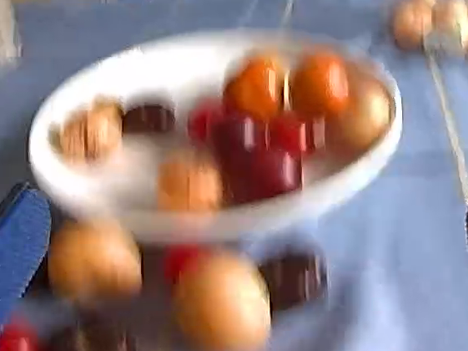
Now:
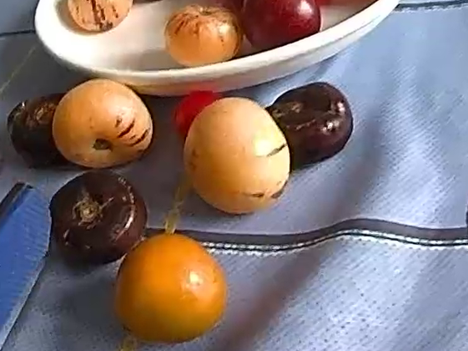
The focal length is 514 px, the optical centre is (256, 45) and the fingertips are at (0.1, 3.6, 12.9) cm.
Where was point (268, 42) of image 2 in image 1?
[251, 195]
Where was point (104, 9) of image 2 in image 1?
[97, 144]
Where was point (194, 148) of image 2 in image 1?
[183, 296]
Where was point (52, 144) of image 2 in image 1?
[46, 278]
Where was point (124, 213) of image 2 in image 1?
out of view
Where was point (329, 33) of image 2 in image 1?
[309, 192]
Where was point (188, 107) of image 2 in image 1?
[175, 254]
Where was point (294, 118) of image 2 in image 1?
[275, 272]
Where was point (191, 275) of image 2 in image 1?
out of view
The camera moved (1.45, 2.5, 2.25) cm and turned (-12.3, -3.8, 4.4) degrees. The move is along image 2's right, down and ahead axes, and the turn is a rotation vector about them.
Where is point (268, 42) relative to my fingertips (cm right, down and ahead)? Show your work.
Match in image 1: (251, 195)
Lens distortion: too large to triangulate
Estimated depth ≈ 25.9 cm
Right of the camera = (x - centre x) * depth / focal length = (268 - 256) * 25.9 / 514 = 0.6 cm
Down from the camera = (y - centre y) * depth / focal length = (42 - 45) * 25.9 / 514 = -0.2 cm
Offset = (right, down, depth) - fingertips = (0.6, -0.2, 25.9) - (0.1, 3.6, 12.9) = (0.5, -3.8, 13.0) cm
Is that point where the fingertips would close? no
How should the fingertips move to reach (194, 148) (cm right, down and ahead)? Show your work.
Match in image 1: (183, 296)
Lens distortion: too large to triangulate
Estimated depth ≈ 19.6 cm
Right of the camera = (x - centre x) * depth / focal length = (194 - 256) * 19.6 / 514 = -2.4 cm
Down from the camera = (y - centre y) * depth / focal length = (148 - 45) * 19.6 / 514 = 3.9 cm
Offset = (right, down, depth) - fingertips = (-2.4, 3.9, 19.6) - (0.1, 3.6, 12.9) = (-2.5, 0.3, 6.7) cm
Is that point where the fingertips would close? no
